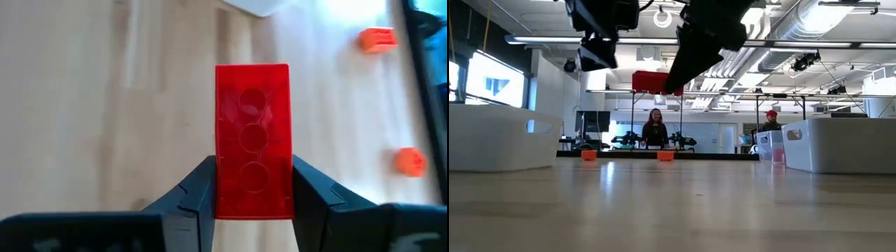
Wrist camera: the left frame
What's the minimum gripper opening that fits around the red block near (252, 140)?
~31 millimetres
In the real world, how long is the red block near (252, 140)?
~64 millimetres
How far does the red block near (252, 140) lie from the point of view of this shot?
~93 millimetres
